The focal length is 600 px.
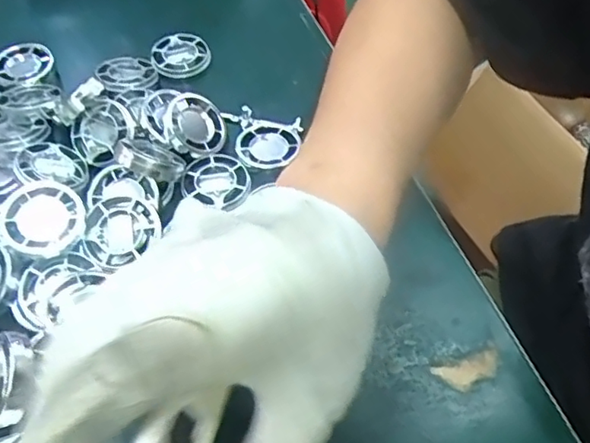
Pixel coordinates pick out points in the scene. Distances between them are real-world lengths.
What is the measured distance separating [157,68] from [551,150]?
1.731ft

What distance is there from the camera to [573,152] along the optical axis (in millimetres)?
748

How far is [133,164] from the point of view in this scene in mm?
325

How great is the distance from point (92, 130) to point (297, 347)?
221mm

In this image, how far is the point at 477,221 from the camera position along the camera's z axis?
747mm

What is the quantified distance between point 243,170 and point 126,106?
0.275ft

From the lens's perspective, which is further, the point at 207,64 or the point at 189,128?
the point at 207,64

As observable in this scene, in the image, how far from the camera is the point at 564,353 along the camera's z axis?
392 mm

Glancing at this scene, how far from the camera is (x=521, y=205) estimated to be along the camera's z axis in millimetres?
755

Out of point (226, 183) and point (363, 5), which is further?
point (363, 5)

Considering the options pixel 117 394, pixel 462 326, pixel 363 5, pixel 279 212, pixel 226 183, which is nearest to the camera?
pixel 117 394

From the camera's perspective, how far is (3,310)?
29.4 cm

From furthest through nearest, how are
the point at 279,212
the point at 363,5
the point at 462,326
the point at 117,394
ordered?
the point at 363,5
the point at 462,326
the point at 279,212
the point at 117,394

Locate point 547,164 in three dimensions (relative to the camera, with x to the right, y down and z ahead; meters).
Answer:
(0.311, -0.070, 0.745)

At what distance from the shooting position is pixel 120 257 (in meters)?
0.302

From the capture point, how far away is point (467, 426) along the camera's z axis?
0.280 metres

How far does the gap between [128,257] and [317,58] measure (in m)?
0.215

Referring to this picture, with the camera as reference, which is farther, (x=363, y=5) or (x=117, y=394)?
(x=363, y=5)

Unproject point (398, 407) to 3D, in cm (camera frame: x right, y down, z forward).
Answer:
(4.9, 8.7, 28.3)

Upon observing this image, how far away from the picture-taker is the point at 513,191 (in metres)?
0.745

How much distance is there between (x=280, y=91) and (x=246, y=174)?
0.084 meters

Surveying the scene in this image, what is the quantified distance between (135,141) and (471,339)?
21.3cm

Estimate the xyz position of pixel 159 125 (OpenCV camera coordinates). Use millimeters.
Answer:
(-81, -58, 361)
